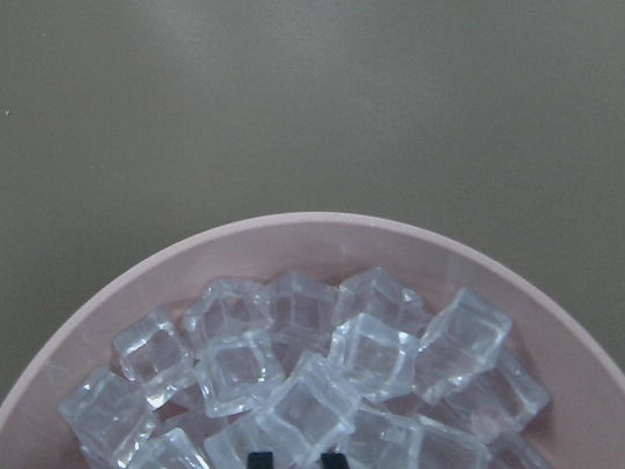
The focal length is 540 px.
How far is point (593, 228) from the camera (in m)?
0.27
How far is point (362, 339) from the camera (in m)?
0.18
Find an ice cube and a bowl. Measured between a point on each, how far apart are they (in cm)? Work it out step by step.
Ice cube: pixel (106, 411), depth ≈ 17.4 cm
Bowl: pixel (580, 433), depth ≈ 17.4 cm
Gap across the image ≈ 15.4 cm
Depth gap = 17.4 - 17.4 = 0.0 cm
Distance = √(gap across the image² + depth gap²) = √(15.4² + 0.0²) = 15.4 cm
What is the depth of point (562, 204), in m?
0.28
